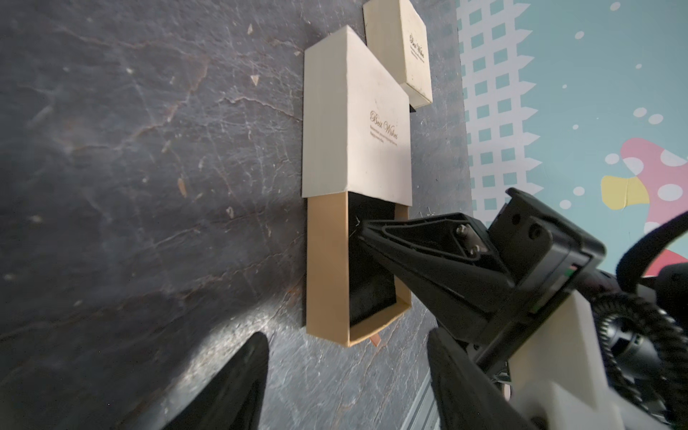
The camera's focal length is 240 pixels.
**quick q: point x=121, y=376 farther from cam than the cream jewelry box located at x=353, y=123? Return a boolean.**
False

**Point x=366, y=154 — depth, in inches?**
5.8

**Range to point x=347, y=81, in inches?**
5.4

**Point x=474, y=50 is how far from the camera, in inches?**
26.1

